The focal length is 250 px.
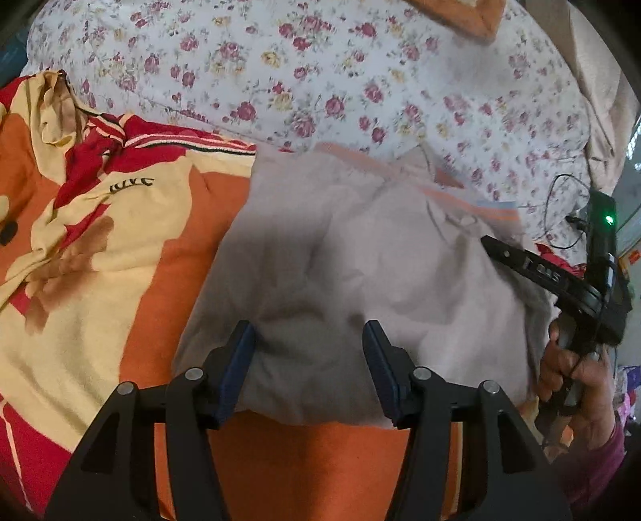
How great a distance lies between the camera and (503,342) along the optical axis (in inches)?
5.20

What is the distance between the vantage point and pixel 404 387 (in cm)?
7.0

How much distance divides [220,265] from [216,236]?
0.048 meters

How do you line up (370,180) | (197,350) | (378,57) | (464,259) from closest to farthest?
(197,350) < (464,259) < (370,180) < (378,57)

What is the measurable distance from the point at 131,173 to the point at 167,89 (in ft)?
0.419

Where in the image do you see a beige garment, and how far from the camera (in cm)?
(361, 261), 14.8 cm

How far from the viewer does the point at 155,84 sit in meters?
0.211

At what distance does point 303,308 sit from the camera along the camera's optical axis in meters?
0.126

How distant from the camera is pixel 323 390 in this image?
0.107 meters

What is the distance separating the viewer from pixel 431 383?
0.222 ft

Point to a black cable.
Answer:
[547,203]

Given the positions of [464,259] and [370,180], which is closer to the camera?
[464,259]

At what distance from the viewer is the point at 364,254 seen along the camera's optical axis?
15.2 centimetres

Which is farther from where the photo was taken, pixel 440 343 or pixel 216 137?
pixel 216 137

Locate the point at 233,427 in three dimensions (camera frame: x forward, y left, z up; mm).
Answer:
(107, 40, -89)

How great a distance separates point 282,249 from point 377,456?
0.472 feet

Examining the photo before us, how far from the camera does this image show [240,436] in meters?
0.105

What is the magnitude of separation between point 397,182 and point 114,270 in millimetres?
242

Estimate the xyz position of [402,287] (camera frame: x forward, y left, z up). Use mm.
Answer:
(145, -59, -16)
